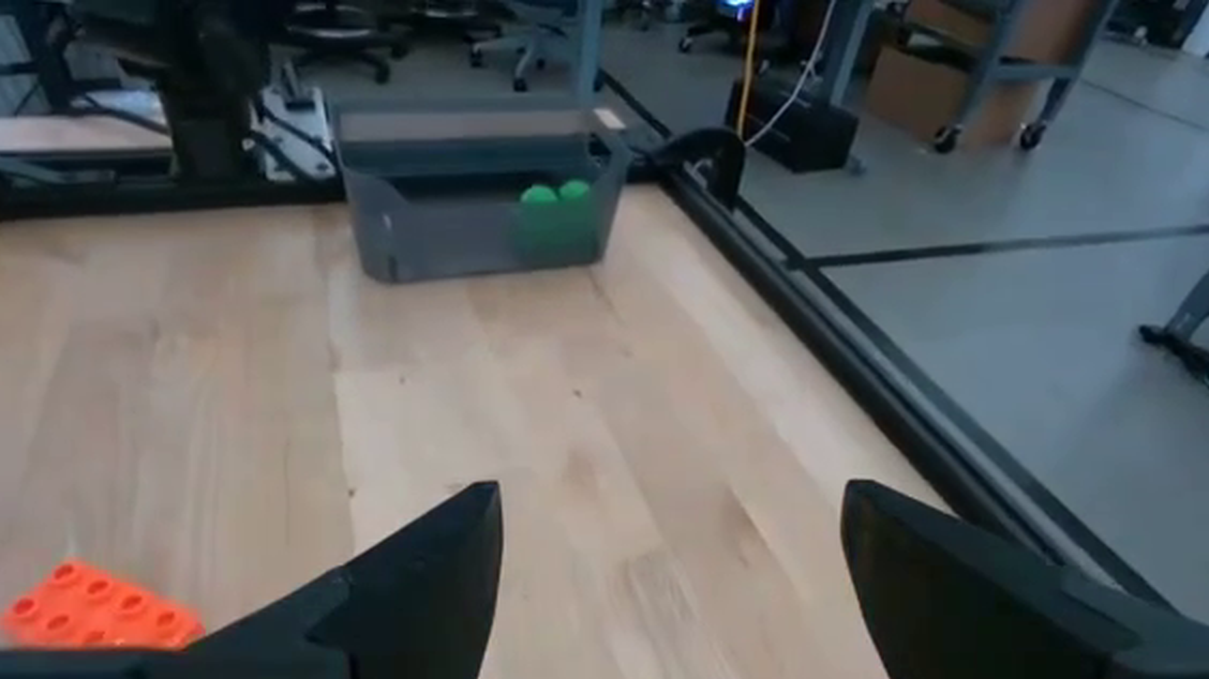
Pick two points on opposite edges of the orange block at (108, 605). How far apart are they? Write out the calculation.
Physical span: about 5.6 cm
Edges: (11, 605), (176, 605)
Span in pixels = 176 - 11 = 165 px
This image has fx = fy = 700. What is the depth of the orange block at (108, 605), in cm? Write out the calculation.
Distance from the camera = focal length * physical span / span in pixels = 700 * 5.6 / 165 = 23.8 cm
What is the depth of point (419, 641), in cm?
7.2
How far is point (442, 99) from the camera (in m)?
0.502
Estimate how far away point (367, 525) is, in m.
0.315
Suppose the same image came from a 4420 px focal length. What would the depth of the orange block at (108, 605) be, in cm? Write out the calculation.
Distance from the camera = focal length * physical span / span in pixels = 4420 * 5.6 / 165 = 150.0 cm
